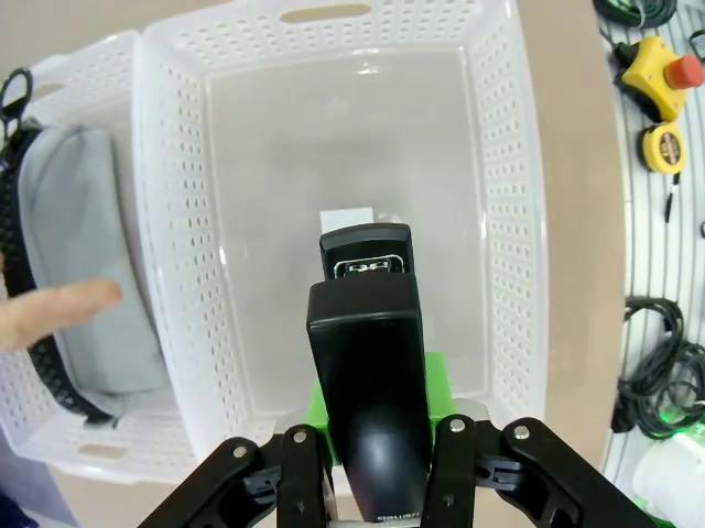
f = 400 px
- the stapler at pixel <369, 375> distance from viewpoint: 9 cm
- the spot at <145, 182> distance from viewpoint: 19 cm
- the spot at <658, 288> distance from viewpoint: 41 cm
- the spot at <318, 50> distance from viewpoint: 24 cm
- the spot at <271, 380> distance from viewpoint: 29 cm
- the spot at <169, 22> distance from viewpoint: 18 cm
